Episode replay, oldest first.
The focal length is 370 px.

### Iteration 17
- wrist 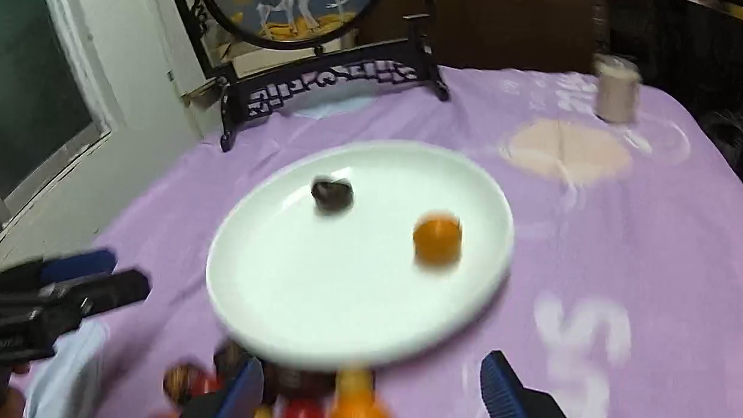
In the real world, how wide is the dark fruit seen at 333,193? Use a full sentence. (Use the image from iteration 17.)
The physical width of the dark fruit seen at 333,193 comes out to 40 millimeters.


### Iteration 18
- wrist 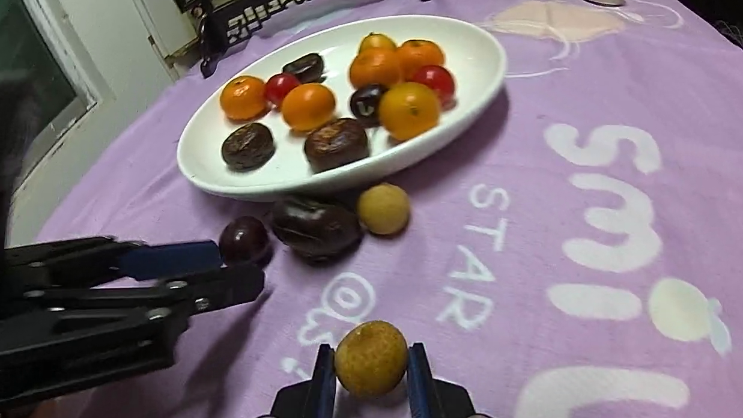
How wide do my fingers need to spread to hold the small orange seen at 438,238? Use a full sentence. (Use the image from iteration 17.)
For the small orange seen at 438,238, the width is 37 millimeters.

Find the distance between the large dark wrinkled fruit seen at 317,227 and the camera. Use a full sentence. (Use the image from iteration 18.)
From where the picture was taken, the large dark wrinkled fruit seen at 317,227 is about 165 millimeters away.

